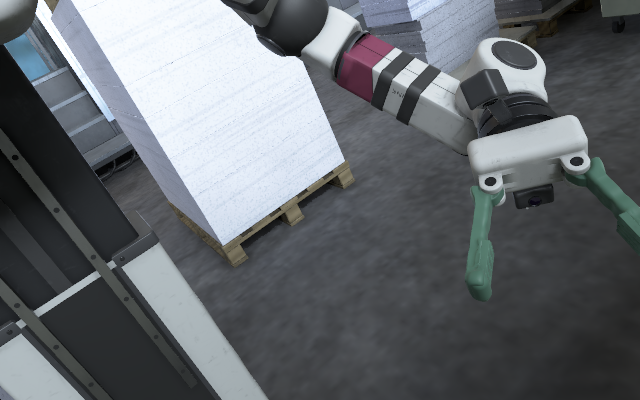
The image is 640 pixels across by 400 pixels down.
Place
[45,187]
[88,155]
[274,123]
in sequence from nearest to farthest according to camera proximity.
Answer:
[45,187] < [274,123] < [88,155]

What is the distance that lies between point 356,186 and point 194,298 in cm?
183.1

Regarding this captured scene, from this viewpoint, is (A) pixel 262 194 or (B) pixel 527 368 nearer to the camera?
(B) pixel 527 368

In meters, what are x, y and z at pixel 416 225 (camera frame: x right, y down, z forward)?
(0.380, 0.100, 1.881)

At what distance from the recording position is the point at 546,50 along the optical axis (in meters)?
2.85

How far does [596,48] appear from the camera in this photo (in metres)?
2.60

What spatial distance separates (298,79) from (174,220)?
51.56 inches

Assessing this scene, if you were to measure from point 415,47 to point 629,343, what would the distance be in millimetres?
2019

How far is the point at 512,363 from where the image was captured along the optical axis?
1.21m

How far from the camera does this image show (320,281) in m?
1.82

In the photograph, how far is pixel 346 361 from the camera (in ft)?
4.72

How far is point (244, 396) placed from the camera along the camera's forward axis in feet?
2.06

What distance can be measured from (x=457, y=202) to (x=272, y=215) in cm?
82.8

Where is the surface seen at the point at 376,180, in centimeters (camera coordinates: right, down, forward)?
(27.5, -9.5, 232.6)

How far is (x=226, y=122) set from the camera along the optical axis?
1992mm

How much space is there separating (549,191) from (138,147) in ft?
7.99

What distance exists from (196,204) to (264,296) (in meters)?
0.49

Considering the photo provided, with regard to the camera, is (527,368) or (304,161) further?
(304,161)

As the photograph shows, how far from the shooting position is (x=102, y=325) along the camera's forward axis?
20.20 inches

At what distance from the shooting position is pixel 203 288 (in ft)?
6.95

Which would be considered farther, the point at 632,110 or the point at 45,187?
the point at 632,110

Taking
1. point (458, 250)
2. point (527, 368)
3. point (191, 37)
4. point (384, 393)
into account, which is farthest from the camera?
point (191, 37)

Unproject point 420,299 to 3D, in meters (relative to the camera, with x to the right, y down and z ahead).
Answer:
(0.322, 0.319, 1.532)
